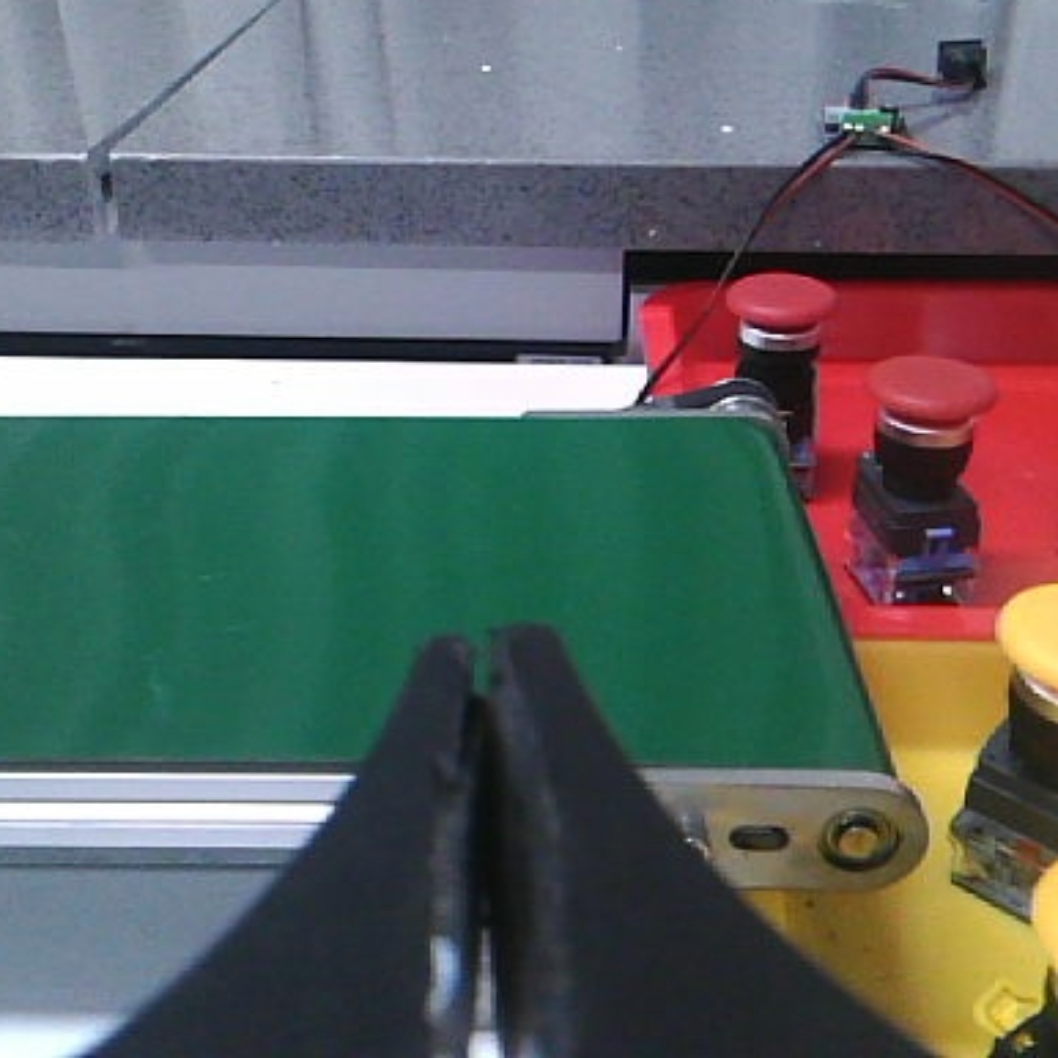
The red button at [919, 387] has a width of 3.5 cm.
